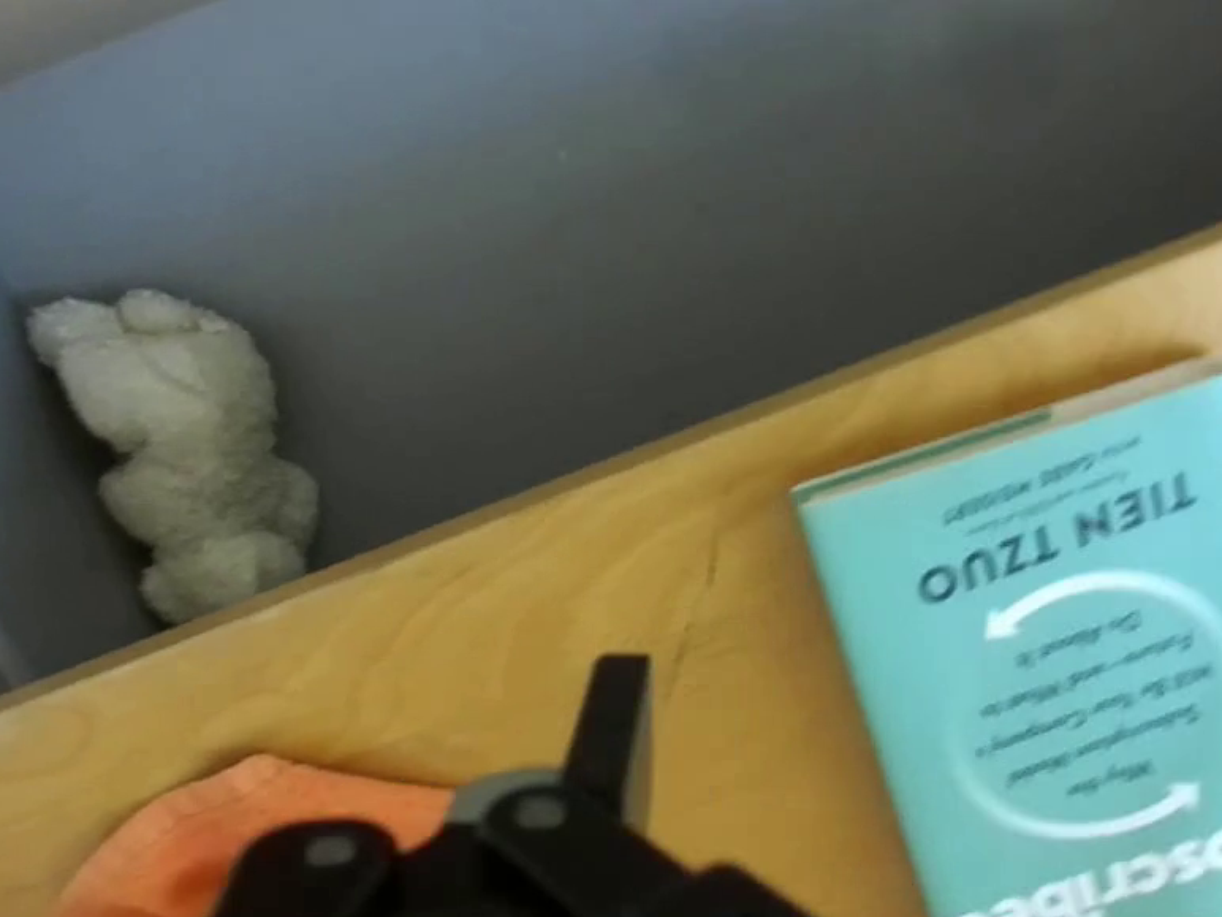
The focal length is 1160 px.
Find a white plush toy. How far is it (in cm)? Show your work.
Position in the image: (190, 453)
Opposite edges: (114, 465), (275, 394)
Size in the image = √((275 − 114)² + (465 − 394)²) = 176 px
True size ≈ 8.7 cm
Depth = focal length × true size ÷ size in the image = 1160 × 8.7 ÷ 176 = 57.3 cm
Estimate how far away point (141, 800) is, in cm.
44.4
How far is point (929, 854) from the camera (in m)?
0.46
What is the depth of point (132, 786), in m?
0.44
